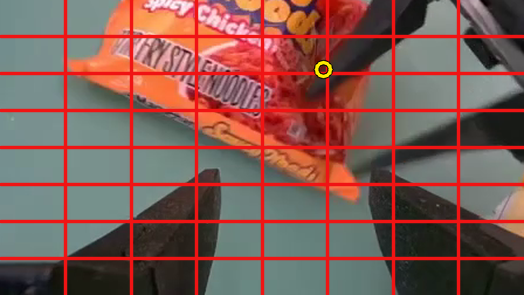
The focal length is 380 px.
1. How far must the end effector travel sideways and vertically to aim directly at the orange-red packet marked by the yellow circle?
Right: 1.8 centimetres, up: 1.7 centimetres
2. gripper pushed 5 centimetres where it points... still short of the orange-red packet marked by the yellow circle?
Yes
